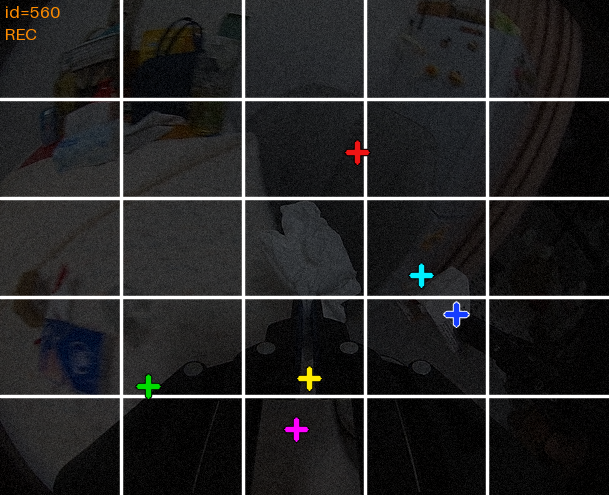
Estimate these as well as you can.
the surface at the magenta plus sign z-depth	13.2 cm
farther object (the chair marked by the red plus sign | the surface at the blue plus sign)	the chair marked by the red plus sign
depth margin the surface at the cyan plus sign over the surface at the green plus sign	114.5 cm
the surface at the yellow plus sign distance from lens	16.5 cm
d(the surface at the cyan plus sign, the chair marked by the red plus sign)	103.6 cm
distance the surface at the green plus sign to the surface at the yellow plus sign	12.8 cm
